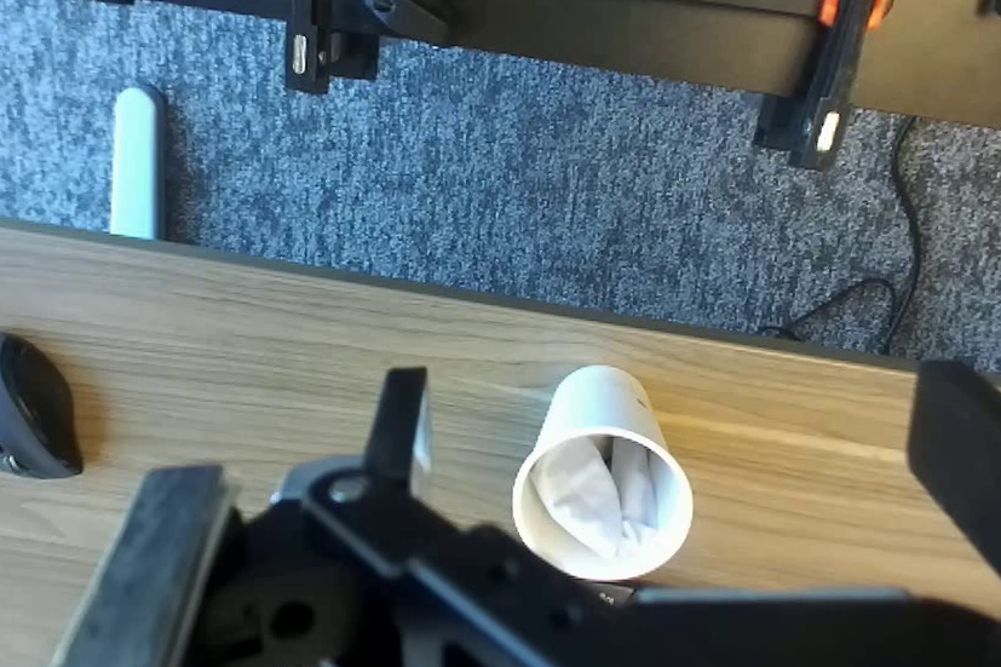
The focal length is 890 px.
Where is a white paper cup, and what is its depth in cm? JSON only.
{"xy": [598, 406], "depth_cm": 47.3}
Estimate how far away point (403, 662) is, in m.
0.100
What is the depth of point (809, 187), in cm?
119.6
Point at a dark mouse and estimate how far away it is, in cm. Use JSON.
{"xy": [12, 400], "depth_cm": 54.5}
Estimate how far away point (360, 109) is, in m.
1.235
